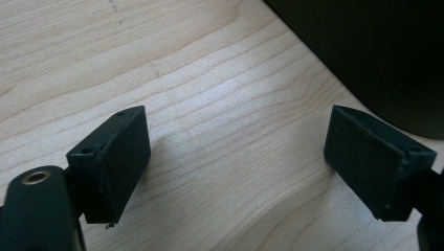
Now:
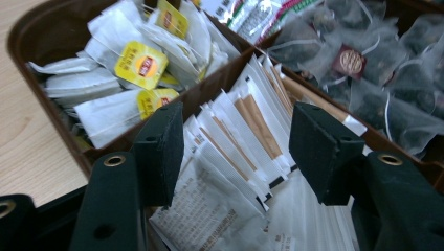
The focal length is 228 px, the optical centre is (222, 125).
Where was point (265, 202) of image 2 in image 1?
out of view
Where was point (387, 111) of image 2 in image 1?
out of view
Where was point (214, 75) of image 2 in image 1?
out of view
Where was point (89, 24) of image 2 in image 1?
out of view
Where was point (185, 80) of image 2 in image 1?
out of view
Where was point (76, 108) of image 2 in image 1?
out of view
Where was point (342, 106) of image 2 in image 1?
out of view
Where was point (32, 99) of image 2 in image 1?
out of view
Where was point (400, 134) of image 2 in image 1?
out of view
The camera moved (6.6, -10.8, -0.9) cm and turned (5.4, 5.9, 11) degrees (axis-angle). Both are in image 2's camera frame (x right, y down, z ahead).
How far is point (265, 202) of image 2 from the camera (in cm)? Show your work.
Match in image 1: out of view, so can't triangulate
Depth ~ 11.9 cm
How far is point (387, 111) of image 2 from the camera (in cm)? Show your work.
Match in image 1: out of view, so can't triangulate
Depth ~ 12.8 cm
